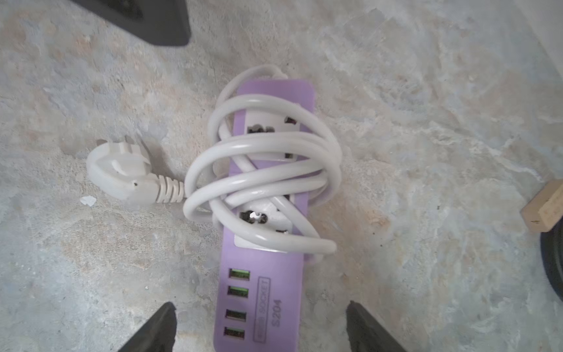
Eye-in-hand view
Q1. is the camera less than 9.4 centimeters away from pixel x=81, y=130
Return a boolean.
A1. false

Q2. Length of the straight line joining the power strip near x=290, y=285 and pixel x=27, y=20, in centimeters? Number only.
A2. 25.3

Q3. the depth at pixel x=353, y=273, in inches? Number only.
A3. 7.8

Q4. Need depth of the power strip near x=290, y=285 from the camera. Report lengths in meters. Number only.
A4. 0.103

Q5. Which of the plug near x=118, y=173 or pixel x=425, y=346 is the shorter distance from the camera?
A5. plug near x=118, y=173

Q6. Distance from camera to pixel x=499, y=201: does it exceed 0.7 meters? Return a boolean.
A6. false

